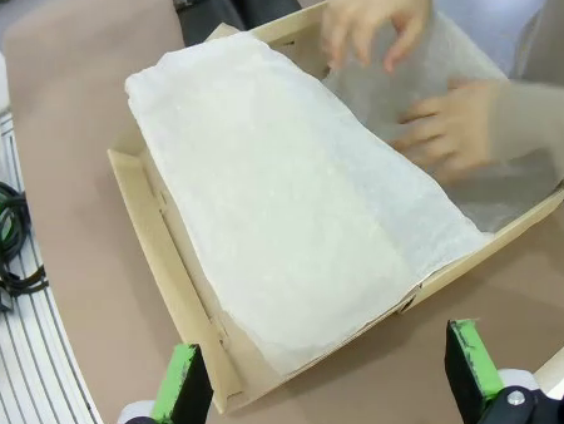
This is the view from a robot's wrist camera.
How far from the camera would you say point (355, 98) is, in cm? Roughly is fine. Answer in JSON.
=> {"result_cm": 52}
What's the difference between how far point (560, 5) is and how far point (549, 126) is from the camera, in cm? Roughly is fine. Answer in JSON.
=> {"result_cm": 8}
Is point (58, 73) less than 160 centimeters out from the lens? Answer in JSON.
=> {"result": true}
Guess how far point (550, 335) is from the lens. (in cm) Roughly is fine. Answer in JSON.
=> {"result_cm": 40}
